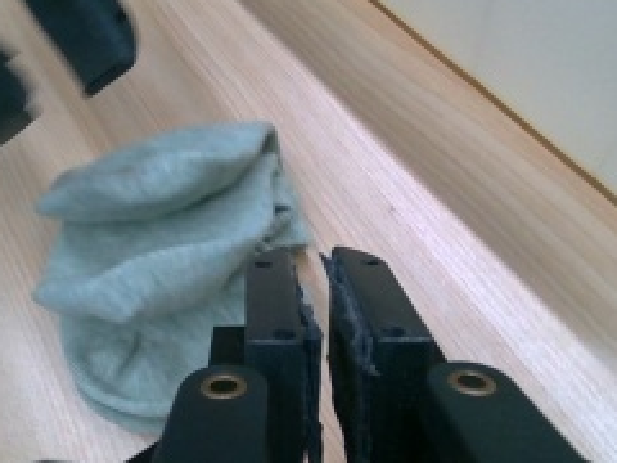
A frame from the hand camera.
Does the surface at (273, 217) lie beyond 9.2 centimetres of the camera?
yes
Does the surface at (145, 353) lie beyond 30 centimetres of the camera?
no
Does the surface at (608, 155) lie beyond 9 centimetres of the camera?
yes
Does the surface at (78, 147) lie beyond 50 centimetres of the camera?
no
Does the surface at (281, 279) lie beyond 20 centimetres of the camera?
no
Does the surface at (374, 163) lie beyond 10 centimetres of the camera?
yes
